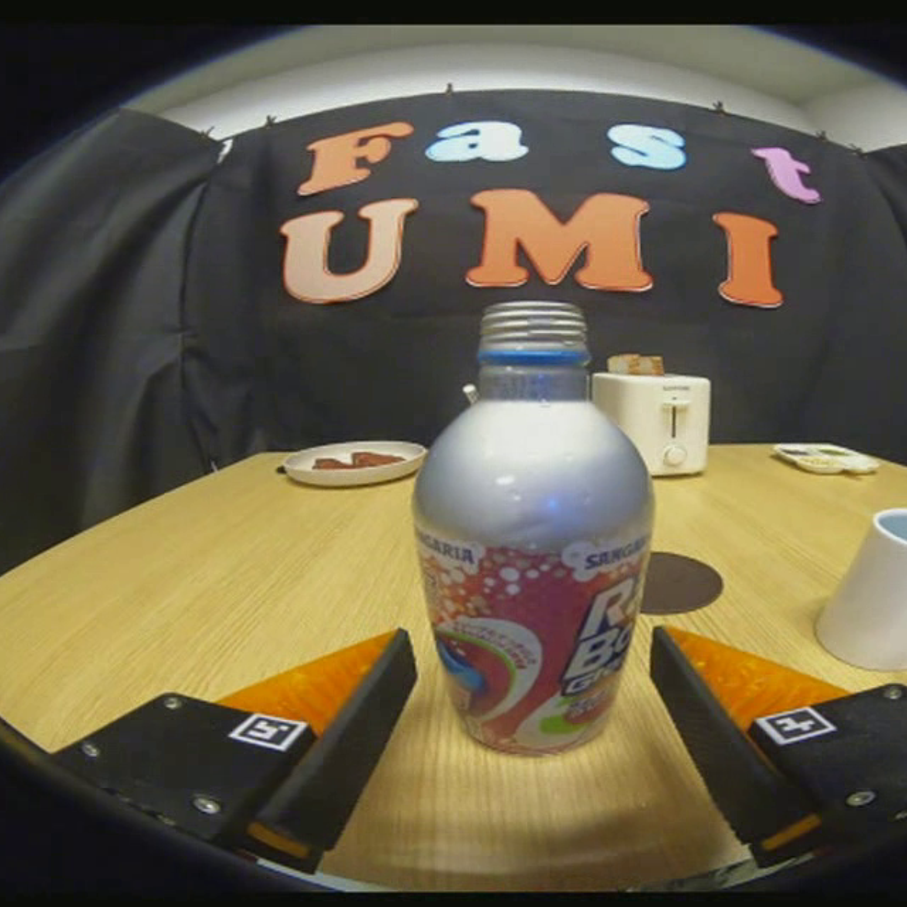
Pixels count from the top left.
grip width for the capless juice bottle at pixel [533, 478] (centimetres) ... 6
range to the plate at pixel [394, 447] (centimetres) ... 59
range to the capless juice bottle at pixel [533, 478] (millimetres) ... 98
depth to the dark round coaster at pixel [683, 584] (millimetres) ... 248
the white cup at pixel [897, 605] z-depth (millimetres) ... 130
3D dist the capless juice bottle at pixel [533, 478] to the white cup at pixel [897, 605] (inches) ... 6
